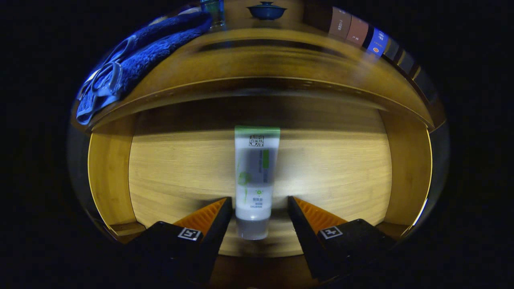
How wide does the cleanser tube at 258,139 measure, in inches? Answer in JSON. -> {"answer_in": 1.5}
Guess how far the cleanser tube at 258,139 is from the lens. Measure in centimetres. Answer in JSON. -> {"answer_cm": 12.5}
